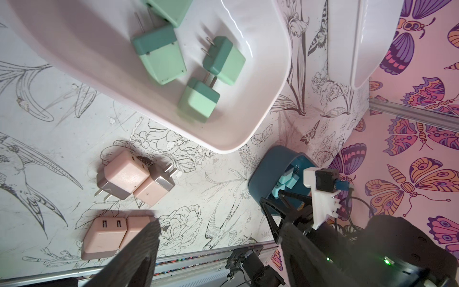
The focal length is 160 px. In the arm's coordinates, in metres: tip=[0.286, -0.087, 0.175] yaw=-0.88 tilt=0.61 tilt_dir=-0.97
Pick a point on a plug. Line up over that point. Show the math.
Plug: pixel (104, 236)
Spot straight below the gripper: (150, 126)
Gap right in the image: about -0.089 m
Gap up in the image: about -0.117 m
Image right, in the arm's axes = (cos(yaw), sin(yaw)) = (cos(-0.88), sin(-0.88)) = (0.637, -0.771)
Image up, in the arm's axes = (-sin(yaw), cos(yaw)) = (0.771, 0.637)
Move = gap right * image right + gap up * image up = -0.089 * (0.637, -0.771) + (-0.117) * (0.771, 0.637) = (-0.147, -0.006) m
Target = tip + move = (0.286, -0.087) + (-0.147, -0.006) = (0.139, -0.093) m
Distance to move = sqrt((-0.147)^2 + (-0.006)^2) = 0.147 m
Already lined up (within 0.02 m)? 0.147 >= 0.02, so no
